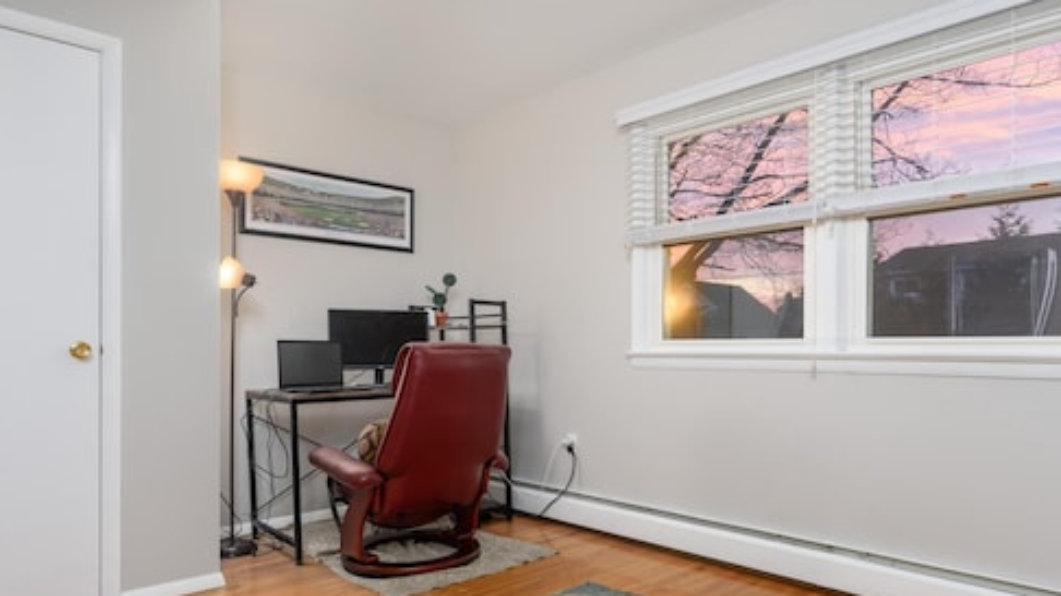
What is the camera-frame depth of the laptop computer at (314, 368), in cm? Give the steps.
Edges: (277, 366), (343, 366)
True size across the line of sight ≈ 33.8 cm
Size in the image = 343 - 277 = 66 px
Focal length ≈ 680 px
Distance = focal length * true size / size in the image = 680 * 33.8 / 66 = 348.2 cm
